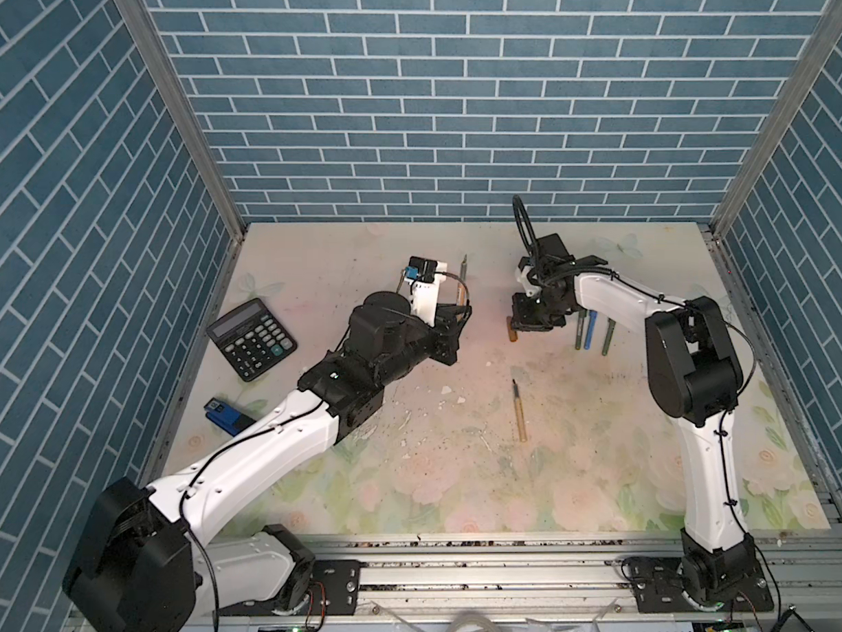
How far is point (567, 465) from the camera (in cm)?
87.5
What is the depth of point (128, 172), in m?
0.86
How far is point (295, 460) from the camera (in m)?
0.52
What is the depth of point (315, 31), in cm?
90.4
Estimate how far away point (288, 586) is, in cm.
64.9
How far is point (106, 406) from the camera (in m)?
0.81
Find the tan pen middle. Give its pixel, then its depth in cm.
(517, 397), 94.9 cm
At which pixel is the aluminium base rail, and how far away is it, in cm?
(475, 600), 74.6 cm
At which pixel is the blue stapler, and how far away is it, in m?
(218, 412), 0.892 m
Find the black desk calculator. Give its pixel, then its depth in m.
(249, 337), 1.007 m
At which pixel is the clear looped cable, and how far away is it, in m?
(484, 619), 0.740 m
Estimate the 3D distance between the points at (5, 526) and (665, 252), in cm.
126.2
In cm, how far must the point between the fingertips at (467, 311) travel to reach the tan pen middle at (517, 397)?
26.4
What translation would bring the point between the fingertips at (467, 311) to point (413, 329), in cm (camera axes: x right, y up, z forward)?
-7.4, -1.7, -9.9
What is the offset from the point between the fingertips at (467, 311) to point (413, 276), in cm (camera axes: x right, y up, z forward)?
-7.3, 5.5, -11.3
